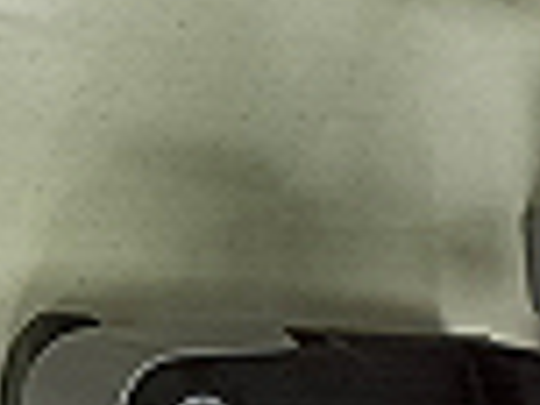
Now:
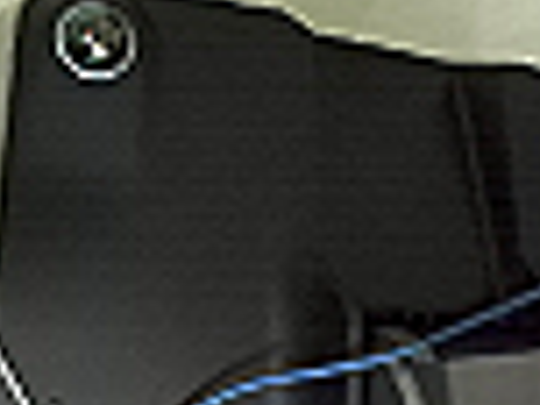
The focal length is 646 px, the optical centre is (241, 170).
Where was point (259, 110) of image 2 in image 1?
out of view
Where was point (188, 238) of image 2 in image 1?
out of view
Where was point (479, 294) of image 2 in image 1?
out of view
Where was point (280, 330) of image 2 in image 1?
out of view
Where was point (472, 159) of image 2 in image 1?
out of view
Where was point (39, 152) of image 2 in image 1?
out of view
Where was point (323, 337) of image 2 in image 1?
out of view
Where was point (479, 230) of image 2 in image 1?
out of view
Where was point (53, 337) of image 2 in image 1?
out of view
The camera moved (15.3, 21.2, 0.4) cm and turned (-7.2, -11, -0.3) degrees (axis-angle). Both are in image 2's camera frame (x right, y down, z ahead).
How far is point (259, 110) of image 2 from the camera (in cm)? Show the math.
Same point in image 1: out of view, so can't triangulate
Depth ~ 47.5 cm
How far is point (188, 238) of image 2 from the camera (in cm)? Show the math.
Same point in image 1: out of view, so can't triangulate
Depth ~ 43.5 cm
